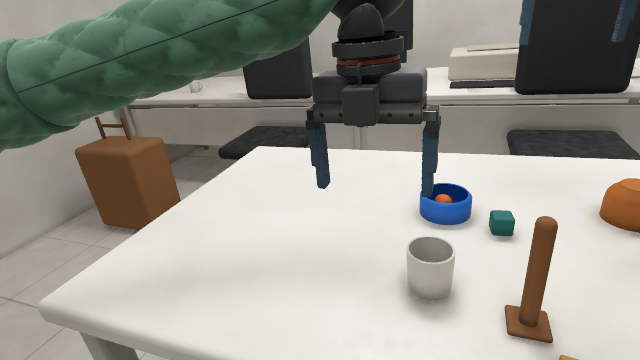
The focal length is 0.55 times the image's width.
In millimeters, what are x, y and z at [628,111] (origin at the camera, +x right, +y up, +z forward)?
(1511, 336, 1770)

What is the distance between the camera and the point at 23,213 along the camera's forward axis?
2396 mm

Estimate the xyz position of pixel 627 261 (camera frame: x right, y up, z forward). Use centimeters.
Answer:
(52.4, -13.9, 61.6)

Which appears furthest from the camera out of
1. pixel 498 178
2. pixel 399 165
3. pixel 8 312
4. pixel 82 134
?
pixel 82 134

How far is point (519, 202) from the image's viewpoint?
0.821 metres

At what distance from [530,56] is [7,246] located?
3249 mm

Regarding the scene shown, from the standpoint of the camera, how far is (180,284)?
678 millimetres

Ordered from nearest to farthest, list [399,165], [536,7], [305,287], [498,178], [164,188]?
[305,287] → [498,178] → [399,165] → [536,7] → [164,188]

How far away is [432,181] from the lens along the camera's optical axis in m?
0.382

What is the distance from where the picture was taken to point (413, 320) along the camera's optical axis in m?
0.548

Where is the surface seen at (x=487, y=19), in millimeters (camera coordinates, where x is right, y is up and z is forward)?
(1340, 1284, 2891)

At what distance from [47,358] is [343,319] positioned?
1634mm

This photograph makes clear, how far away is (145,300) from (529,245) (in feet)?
2.343

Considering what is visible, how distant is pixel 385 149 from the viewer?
2302 millimetres

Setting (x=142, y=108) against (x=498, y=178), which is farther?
(x=142, y=108)

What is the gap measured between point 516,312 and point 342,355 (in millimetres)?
263

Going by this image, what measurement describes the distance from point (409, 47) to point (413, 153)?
1679 mm

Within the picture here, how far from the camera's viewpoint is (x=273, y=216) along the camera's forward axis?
2.868 ft

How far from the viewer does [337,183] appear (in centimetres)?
100.4

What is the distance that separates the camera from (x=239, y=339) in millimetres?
548

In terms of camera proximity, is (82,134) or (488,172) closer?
(488,172)

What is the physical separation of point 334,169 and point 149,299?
2.027 feet
